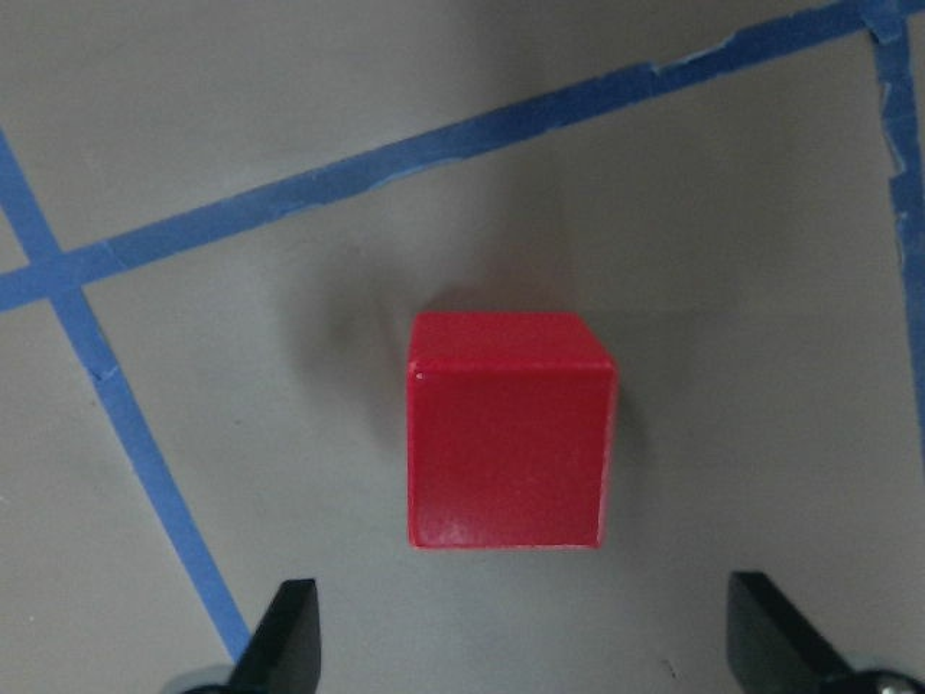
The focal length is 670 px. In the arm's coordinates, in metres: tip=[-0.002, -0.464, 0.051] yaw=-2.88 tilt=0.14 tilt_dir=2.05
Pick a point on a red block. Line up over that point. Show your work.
Red block: pixel (512, 391)
Going straight down, the gripper lands at: (500, 486)
Error right in the image ~ -0.001 m
Error up in the image ~ 0.048 m
Image right, in the arm's axes = (cos(yaw), sin(yaw)) = (cos(-2.88), sin(-2.88)) = (-0.966, -0.259)
Image up, in the arm's axes = (-sin(yaw), cos(yaw)) = (0.259, -0.966)
Move = error right * image right + error up * image up = -0.001 * (-0.966, -0.259) + 0.048 * (0.259, -0.966) = (0.013, -0.046) m
Target = tip + move = (-0.002, -0.464) + (0.013, -0.046) = (0.011, -0.510) m
Length of the move = sqrt(0.013**2 + (-0.046)**2) = 0.048 m
Already lined up (within 0.02 m)? 0.048 >= 0.02, so no
